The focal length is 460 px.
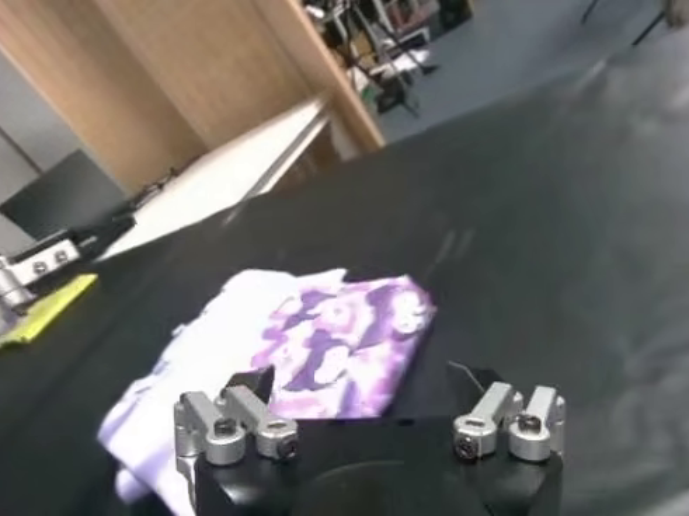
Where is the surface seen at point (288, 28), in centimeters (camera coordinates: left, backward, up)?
(14.7, -121.6, 60.2)

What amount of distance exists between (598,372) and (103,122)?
2237 mm

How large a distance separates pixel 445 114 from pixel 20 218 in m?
2.394

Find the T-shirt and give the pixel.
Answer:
(324,338)

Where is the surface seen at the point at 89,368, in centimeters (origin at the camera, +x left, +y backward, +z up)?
(35.4, -63.0, -15.3)

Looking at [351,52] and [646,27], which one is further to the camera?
[351,52]

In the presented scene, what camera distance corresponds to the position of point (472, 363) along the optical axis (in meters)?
0.265

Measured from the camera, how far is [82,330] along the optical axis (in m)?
0.797

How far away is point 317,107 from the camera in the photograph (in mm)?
1206

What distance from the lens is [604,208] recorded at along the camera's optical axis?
0.301 meters

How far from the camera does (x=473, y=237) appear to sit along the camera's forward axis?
35.7cm

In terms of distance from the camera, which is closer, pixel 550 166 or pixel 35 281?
pixel 35 281

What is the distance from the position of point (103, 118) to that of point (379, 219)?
1959mm

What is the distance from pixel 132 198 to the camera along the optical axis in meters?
1.724

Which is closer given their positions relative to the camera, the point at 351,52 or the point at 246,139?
the point at 246,139

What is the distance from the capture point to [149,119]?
193.1 centimetres

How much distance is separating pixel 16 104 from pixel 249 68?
7.551 ft

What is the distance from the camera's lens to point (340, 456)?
5.74 inches
